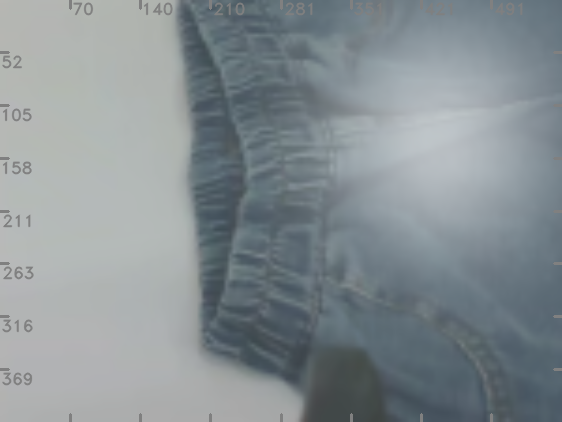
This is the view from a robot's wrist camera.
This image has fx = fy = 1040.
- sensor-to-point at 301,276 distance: 469 millimetres
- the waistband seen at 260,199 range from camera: 493 millimetres
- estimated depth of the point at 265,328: 449 millimetres
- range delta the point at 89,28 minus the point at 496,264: 92 millimetres
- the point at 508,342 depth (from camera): 467 millimetres
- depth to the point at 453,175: 520 millimetres
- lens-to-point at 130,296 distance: 487 millimetres
